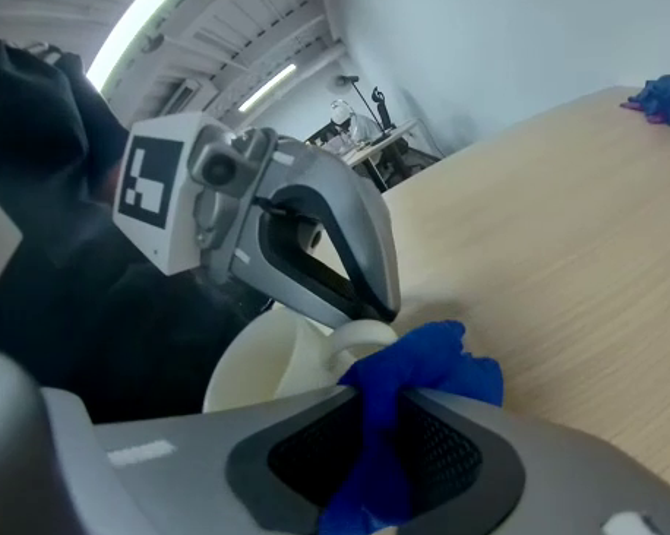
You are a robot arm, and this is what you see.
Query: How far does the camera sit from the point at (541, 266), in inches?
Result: 4.9 inches
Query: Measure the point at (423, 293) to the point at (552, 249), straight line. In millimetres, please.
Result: 121 millimetres
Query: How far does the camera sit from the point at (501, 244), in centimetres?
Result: 16.8 centimetres
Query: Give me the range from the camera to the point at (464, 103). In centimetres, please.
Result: 109.5 centimetres
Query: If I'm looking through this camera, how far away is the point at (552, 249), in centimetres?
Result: 12.6 centimetres
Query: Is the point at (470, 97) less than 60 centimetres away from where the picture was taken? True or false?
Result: false
